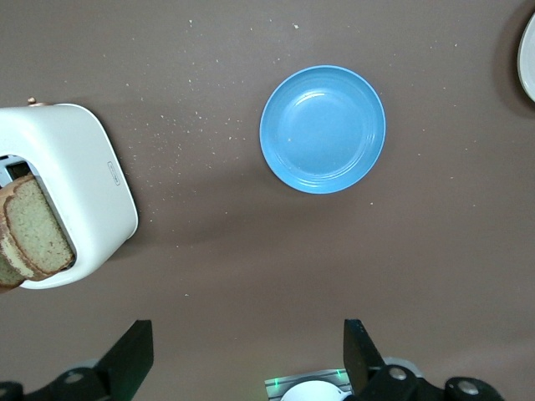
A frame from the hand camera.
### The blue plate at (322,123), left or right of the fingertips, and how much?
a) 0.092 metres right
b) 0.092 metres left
a

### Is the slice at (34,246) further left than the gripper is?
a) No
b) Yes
b

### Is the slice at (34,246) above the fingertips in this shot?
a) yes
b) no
a

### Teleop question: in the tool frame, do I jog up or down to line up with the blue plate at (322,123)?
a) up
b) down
a

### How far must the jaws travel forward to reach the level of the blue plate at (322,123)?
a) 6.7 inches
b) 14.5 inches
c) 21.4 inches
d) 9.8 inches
b

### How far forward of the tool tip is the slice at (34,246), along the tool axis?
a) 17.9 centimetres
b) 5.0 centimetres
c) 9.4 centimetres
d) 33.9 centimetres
a

